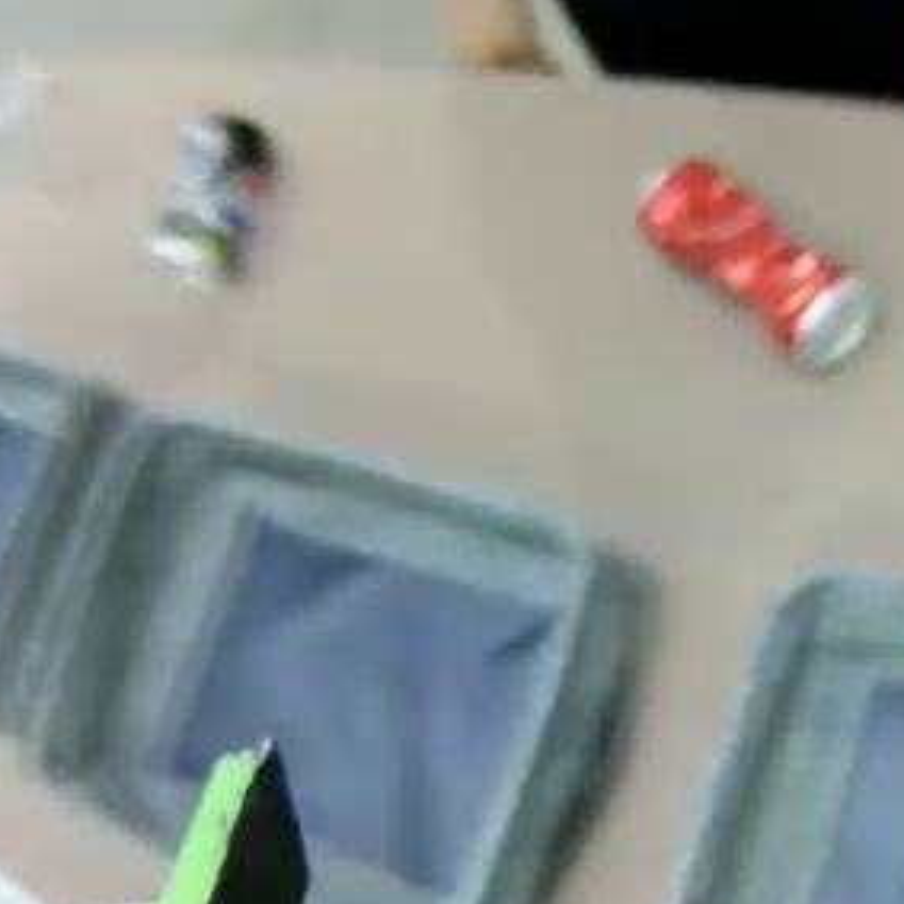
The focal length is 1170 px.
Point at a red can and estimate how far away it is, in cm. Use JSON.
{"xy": [701, 215], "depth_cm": 57.6}
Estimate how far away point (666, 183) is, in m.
0.588
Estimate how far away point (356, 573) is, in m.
0.618
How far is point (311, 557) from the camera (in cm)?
63.1
